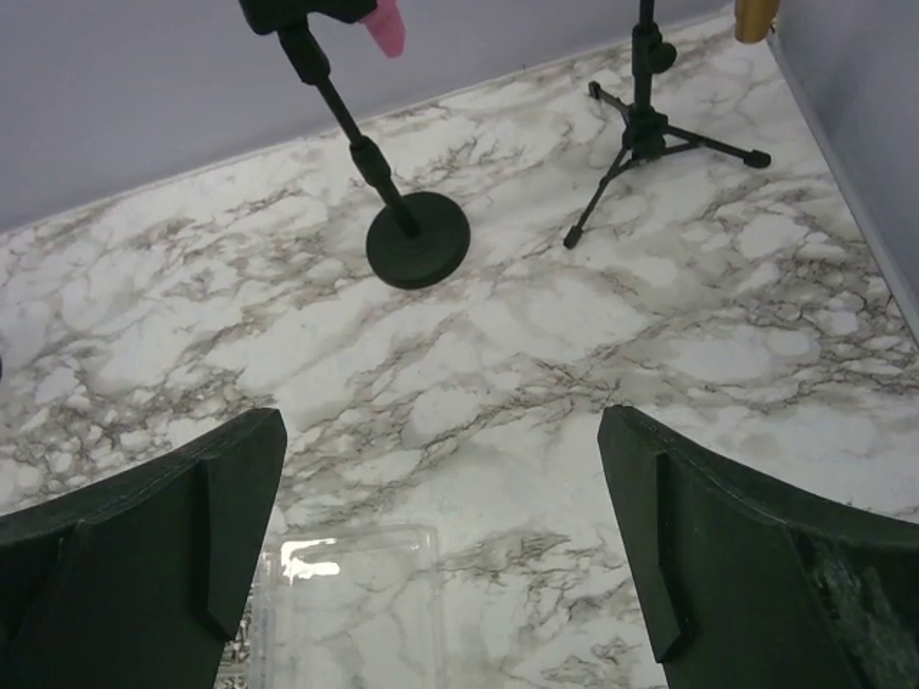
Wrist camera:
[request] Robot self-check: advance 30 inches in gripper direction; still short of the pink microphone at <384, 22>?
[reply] no
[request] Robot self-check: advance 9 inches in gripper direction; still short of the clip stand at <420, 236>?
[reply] yes
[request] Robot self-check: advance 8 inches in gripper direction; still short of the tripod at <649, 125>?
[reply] yes
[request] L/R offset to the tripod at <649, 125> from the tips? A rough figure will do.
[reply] It comes to 7 inches to the right.
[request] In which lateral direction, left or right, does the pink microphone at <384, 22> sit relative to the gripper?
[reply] I'm going with left.
